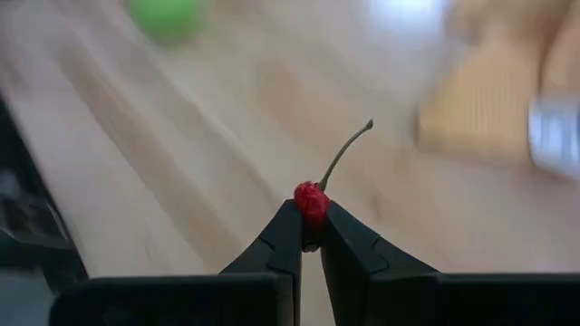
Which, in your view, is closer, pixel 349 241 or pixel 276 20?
pixel 349 241

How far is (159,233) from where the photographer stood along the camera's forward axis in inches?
8.79

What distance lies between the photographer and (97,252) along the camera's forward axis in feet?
0.734

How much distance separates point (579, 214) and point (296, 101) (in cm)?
20.9

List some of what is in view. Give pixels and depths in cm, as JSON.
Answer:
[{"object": "thin stem", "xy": [342, 152], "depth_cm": 22.9}]

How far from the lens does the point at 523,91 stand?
0.223 m

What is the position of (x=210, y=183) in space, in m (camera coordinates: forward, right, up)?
(0.236, -0.062, -0.017)

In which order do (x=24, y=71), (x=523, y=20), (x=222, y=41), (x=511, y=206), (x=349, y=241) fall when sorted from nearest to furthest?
(x=349, y=241), (x=511, y=206), (x=523, y=20), (x=222, y=41), (x=24, y=71)

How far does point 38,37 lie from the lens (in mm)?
367

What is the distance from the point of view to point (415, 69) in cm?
25.3

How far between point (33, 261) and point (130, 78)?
189 millimetres

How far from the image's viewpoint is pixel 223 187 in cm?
23.2

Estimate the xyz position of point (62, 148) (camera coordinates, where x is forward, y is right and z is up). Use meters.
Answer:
(0.276, -0.214, 0.014)

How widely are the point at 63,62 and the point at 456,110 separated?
0.409m

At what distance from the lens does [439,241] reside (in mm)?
190

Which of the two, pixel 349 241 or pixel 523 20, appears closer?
pixel 349 241

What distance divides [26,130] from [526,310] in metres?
0.395

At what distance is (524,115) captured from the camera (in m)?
0.214
